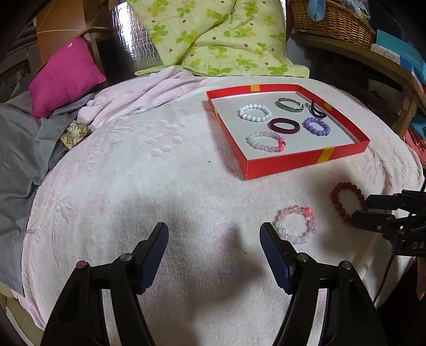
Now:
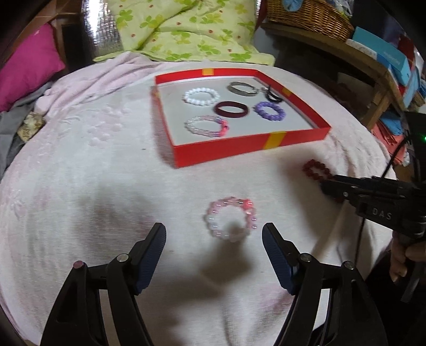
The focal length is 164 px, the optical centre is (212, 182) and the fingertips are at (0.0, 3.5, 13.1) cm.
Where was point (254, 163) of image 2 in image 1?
[310, 176]
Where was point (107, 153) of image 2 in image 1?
[172, 164]
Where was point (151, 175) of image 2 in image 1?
[222, 186]
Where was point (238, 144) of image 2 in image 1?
[297, 159]
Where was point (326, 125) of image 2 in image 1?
[365, 138]
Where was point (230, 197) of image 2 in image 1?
[294, 205]
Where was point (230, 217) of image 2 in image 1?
[295, 223]
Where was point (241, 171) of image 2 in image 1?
[300, 183]
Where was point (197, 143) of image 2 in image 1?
[265, 158]
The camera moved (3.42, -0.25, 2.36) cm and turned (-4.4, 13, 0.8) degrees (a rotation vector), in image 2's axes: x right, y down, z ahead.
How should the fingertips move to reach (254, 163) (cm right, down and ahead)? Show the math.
Match in image 1: (310, 176)
Lens distortion: too large to triangulate
Estimated depth ≈ 19.1 cm
Right of the camera = (x − centre x) × depth / focal length = (254 − 212) × 19.1 / 164 = 4.9 cm
Down from the camera = (y − centre y) × depth / focal length = (163 − 182) × 19.1 / 164 = -2.2 cm
From the fingertips = (right, down, depth) − fingertips = (4.9, -2.2, 19.1) − (0.0, 3.5, 13.1) = (4.9, -5.7, 6.0) cm
If I closed now, would that point be between the fingertips? no
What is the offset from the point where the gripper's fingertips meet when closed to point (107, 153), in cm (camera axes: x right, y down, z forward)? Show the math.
Match in image 1: (172, 164)
Lens distortion: too large to triangulate
Estimated depth ≈ 18.9 cm
Right of the camera ≈ -14.5 cm
Down from the camera ≈ -4.0 cm
From the fingertips = (right, down, depth) − fingertips = (-14.5, -4.0, 18.9) − (0.0, 3.5, 13.1) = (-14.5, -7.5, 5.8) cm
If I closed now, would that point be between the fingertips? no
